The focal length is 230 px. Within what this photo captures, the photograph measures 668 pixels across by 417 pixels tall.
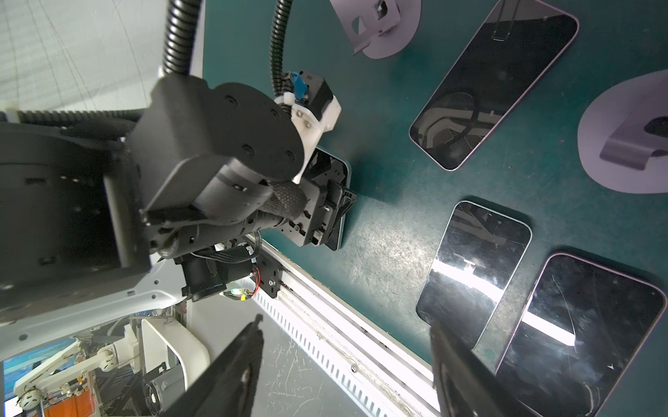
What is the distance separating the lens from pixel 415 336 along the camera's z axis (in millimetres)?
300

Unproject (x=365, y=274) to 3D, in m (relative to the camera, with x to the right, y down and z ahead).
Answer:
(0.029, 0.100, 0.337)

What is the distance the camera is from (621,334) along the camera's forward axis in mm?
187

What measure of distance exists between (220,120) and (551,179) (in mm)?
263

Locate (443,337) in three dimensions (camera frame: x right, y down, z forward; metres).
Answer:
(0.034, 0.045, 0.082)

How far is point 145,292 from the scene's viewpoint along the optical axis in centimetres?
31.9

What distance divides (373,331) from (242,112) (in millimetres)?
322

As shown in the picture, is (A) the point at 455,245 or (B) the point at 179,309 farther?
(B) the point at 179,309

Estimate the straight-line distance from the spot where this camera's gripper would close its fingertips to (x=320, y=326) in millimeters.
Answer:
343

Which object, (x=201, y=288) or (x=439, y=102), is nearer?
(x=439, y=102)

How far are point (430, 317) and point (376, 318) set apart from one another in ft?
0.27

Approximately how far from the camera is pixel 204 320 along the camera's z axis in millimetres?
687

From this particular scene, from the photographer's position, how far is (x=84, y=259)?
0.11m

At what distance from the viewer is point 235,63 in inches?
19.31

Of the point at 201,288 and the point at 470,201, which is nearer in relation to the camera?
the point at 470,201

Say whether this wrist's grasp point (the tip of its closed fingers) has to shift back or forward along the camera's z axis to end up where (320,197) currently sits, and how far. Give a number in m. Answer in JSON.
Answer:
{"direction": "forward", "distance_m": 0.128}

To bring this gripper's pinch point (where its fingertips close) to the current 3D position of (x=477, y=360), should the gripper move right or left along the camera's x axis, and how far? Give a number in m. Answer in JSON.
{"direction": "right", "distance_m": 0.041}

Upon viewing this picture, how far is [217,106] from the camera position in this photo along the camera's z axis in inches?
4.40

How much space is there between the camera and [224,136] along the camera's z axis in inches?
4.19

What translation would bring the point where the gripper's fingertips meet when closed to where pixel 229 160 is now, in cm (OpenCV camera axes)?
(-5.1, -6.7, 1.1)

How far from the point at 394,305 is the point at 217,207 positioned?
26.4 centimetres

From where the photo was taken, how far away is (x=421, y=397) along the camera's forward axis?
0.30 m

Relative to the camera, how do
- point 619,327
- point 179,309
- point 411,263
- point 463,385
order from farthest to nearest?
point 179,309, point 411,263, point 619,327, point 463,385

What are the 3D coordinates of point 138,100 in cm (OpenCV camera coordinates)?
(-46.8, -21.2, 52.8)

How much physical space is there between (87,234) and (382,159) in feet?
0.88

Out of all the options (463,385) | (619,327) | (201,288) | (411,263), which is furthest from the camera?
(201,288)

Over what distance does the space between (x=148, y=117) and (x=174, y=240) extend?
0.233 feet
